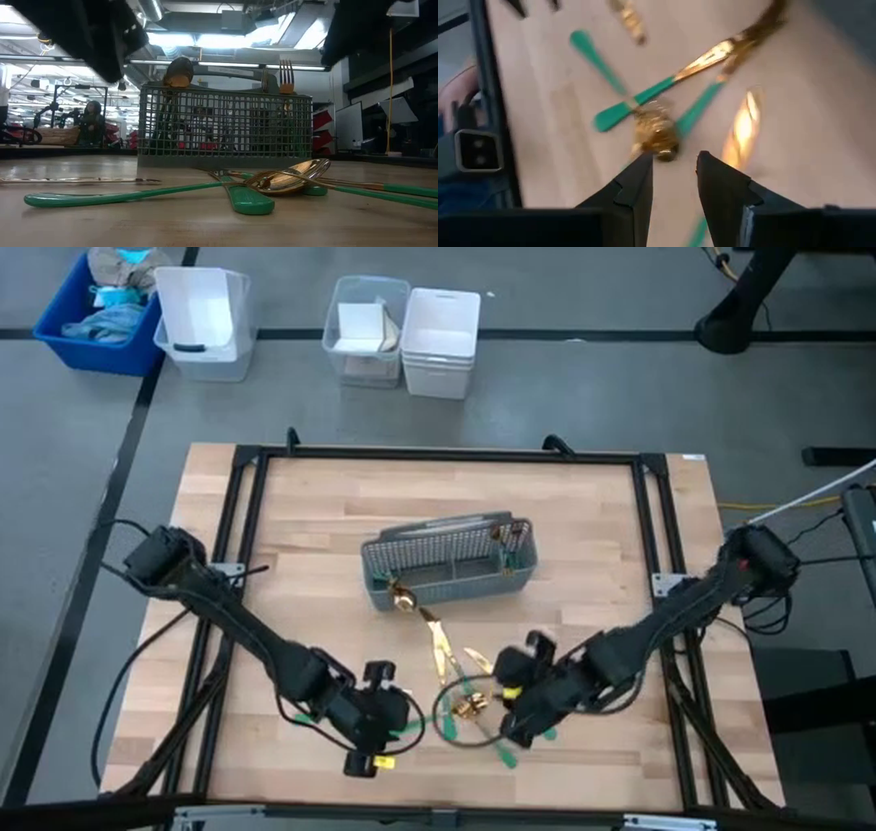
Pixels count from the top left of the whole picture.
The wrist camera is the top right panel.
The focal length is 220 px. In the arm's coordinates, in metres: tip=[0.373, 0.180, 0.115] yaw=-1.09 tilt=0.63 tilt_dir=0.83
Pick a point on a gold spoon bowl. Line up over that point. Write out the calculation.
Gold spoon bowl: pixel (657, 137)
Spot straight below the gripper: (695, 166)
Offset right in the image ≈ -0.038 m
Offset up in the image ≈ 0.030 m
Image right, in the arm's axes = (cos(yaw), sin(yaw)) = (cos(-1.09), sin(-1.09)) = (0.462, -0.887)
Image up, in the arm's axes = (-sin(yaw), cos(yaw)) = (0.887, 0.462)
Move = offset right × image right + offset up × image up = -0.038 × (0.462, -0.887) + 0.030 × (0.887, 0.462) = (0.009, 0.048) m
Target = tip + move = (0.373, 0.180) + (0.009, 0.048) = (0.382, 0.228) m
Distance to move = √(0.009² + 0.048²) = 0.049 m
Lined up to begin with (within 0.02 m)? 0.049 ≥ 0.02, so no
